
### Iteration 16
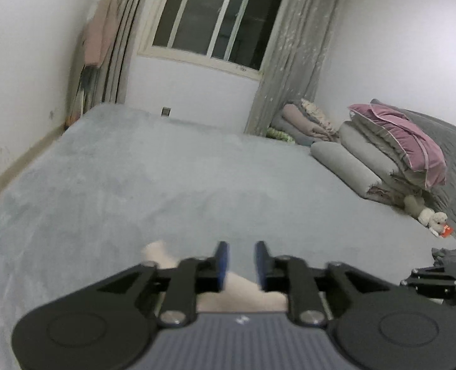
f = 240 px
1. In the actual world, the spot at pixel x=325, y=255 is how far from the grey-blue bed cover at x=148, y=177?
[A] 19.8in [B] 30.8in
A
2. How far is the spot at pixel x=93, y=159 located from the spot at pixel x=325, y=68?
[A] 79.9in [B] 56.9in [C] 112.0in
C

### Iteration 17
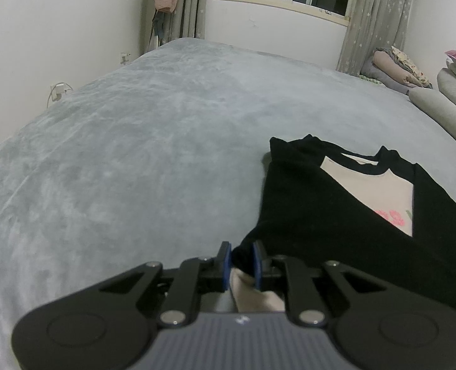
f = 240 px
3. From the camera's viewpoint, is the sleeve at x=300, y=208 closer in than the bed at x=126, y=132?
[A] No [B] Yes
B

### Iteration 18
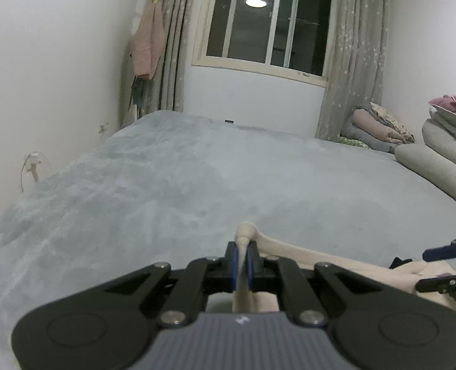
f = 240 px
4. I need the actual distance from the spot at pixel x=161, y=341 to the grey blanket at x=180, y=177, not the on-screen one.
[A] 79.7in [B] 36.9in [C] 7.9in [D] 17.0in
D
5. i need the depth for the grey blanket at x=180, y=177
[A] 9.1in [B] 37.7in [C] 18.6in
C
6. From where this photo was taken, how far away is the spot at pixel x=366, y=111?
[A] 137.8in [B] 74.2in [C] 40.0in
B

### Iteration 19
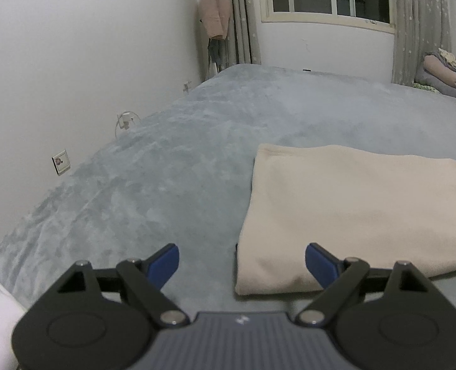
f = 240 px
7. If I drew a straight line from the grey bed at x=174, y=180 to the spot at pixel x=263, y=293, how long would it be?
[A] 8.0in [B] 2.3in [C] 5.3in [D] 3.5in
A
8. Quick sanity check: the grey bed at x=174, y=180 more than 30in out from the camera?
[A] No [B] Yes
A
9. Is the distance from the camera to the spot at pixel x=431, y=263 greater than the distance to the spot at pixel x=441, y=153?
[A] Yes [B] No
B
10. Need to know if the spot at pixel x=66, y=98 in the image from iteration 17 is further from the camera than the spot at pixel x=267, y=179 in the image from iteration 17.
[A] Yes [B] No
A
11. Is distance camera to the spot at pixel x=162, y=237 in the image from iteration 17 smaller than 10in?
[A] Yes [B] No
A
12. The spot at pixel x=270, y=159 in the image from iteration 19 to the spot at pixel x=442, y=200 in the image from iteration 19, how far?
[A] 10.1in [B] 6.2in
A
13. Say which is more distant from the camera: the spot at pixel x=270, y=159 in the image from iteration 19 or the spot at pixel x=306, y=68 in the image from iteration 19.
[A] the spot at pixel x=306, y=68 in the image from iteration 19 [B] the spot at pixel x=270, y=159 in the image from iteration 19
A
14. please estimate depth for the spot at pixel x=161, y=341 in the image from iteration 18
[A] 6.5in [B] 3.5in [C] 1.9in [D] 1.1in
C
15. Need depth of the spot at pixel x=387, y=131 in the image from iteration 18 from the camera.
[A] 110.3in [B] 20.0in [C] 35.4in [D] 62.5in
D
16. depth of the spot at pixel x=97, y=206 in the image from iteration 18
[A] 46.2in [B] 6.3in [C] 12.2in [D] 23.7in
C
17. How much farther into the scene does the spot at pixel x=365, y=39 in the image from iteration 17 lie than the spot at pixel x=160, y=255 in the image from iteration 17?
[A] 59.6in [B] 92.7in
A
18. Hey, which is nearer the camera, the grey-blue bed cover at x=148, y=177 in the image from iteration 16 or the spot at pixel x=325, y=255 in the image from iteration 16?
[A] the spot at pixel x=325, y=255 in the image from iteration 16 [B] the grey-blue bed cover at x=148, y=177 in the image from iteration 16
A
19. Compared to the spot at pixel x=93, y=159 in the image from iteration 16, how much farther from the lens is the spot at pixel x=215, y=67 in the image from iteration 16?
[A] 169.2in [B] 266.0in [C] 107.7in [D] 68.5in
D
